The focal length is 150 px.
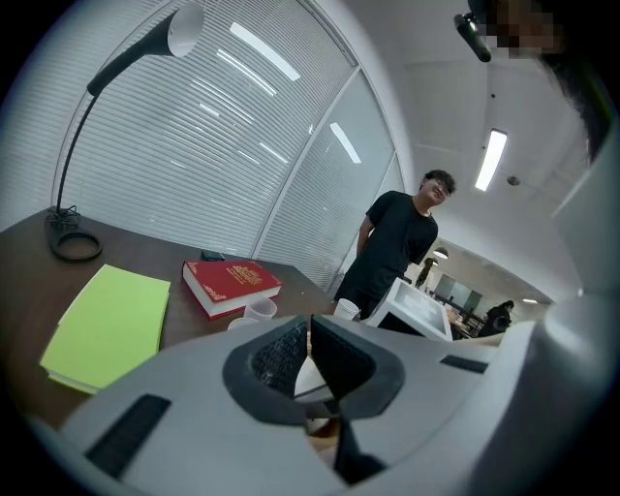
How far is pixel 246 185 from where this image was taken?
0.638 meters

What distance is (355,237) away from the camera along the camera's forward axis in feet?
5.270

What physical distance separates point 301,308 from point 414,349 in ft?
1.550

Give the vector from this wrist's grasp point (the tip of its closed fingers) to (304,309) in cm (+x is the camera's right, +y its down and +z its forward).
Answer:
(-2.5, 17.4, 38.1)

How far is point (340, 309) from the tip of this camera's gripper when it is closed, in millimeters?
372

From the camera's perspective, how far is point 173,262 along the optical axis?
1.159 ft

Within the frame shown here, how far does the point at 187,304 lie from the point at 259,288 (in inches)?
7.40

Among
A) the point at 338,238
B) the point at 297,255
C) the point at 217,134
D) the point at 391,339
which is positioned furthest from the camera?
the point at 338,238

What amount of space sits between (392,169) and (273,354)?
2.175 m

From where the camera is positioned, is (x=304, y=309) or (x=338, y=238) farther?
(x=338, y=238)

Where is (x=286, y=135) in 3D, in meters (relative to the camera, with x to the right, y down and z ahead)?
(-0.120, -0.573, 0.649)

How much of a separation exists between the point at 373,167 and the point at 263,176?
1.169m

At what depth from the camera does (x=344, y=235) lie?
143.3cm

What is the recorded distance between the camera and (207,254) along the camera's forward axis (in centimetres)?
48.4

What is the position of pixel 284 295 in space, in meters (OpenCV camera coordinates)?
(-0.093, 0.188, 0.520)

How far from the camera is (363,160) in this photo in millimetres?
1163

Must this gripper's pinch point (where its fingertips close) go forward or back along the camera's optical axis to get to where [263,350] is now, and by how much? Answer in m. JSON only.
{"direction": "back", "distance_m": 0.051}

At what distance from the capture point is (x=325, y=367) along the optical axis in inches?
3.24

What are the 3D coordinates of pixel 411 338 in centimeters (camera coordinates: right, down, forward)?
(5.5, 5.1, 6.2)

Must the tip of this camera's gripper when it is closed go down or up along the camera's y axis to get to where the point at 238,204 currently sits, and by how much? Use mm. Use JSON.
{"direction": "up", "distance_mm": 249}

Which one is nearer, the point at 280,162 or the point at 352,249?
the point at 280,162

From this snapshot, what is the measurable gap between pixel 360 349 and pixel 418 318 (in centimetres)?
6.1

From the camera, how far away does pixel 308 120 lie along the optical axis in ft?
2.243

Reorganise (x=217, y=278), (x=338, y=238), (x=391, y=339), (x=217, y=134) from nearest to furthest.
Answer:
1. (x=391, y=339)
2. (x=217, y=278)
3. (x=217, y=134)
4. (x=338, y=238)

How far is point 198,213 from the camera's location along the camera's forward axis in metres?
0.536

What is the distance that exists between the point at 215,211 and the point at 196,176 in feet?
0.569

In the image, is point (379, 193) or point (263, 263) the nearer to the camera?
point (263, 263)
